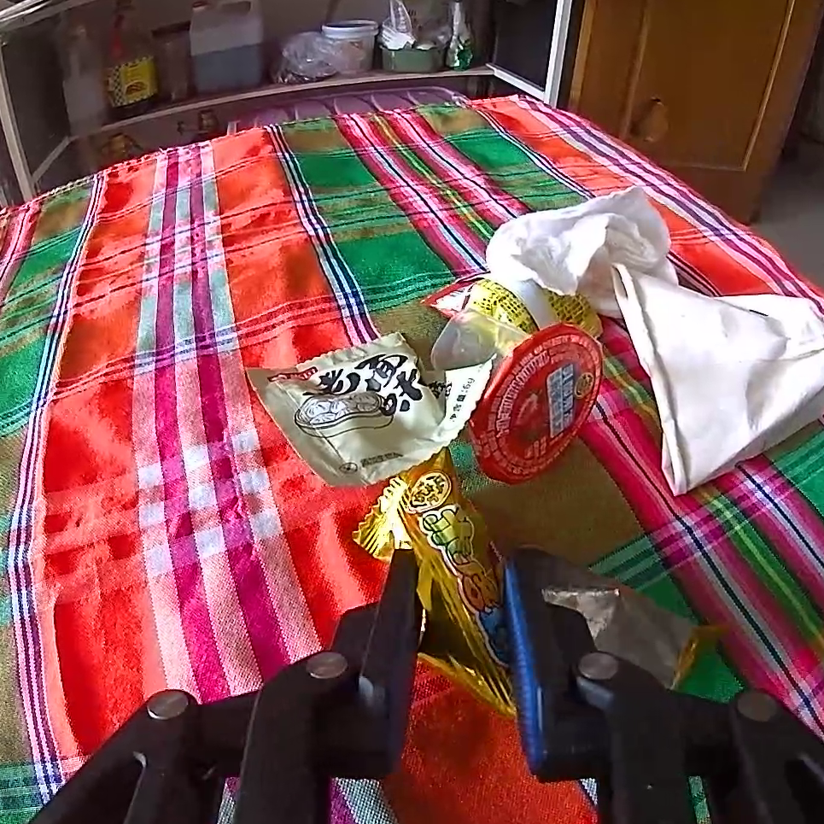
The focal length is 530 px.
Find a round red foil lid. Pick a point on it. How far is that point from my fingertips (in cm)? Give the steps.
Where the fingertips would meet: at (464, 564), depth ≈ 13.1 cm
Round red foil lid: at (535, 403), depth ≈ 13.9 cm
Ahead = object depth - fingertip depth = 13.9 - 13.1 = 0.8 cm
Right of the fingertips ≈ 1.9 cm
Down from the fingertips ≈ -4.1 cm
Total distance = √(ahead² + right² + down²) = √(0.8² + 1.9² + (-4.1)²) = 4.6 cm
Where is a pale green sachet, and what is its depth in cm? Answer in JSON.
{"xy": [357, 411], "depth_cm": 13.4}
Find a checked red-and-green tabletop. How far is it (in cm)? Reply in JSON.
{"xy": [128, 360], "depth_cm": 17.3}
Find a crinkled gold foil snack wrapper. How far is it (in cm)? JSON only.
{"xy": [449, 557], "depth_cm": 11.2}
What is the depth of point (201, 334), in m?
0.19
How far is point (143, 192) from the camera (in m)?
0.27
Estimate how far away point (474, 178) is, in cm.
29.4
